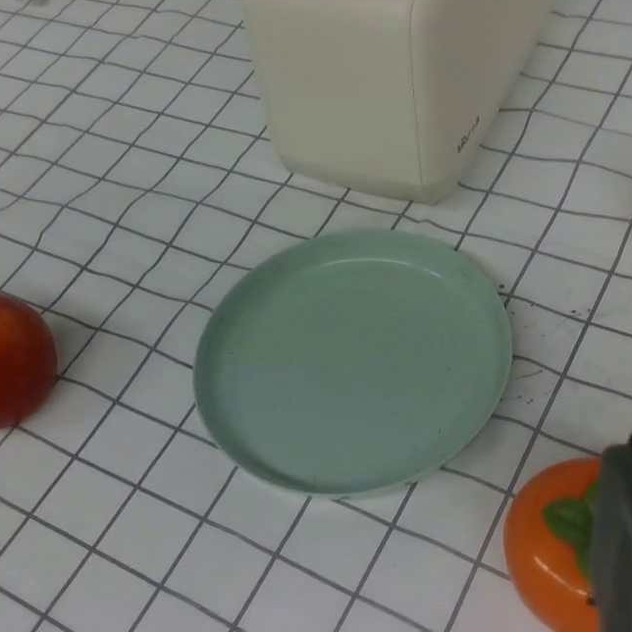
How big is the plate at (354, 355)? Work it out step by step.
Actual size ≈ 18.6 cm
Edges: (193, 384), (511, 342)
Size in the image = √((511 - 193)² + (384 - 342)²) = 321 px
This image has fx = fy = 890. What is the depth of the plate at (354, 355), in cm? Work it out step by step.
Distance from the camera = focal length · actual size / size in the image = 890 · 18.6 / 321 = 51.6 cm
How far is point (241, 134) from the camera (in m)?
0.695
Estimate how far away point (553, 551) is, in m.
0.380
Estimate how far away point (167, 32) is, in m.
0.814
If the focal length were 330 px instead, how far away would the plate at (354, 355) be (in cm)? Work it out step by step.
Distance from the camera = focal length · actual size / size in the image = 330 · 18.6 / 321 = 19.1 cm
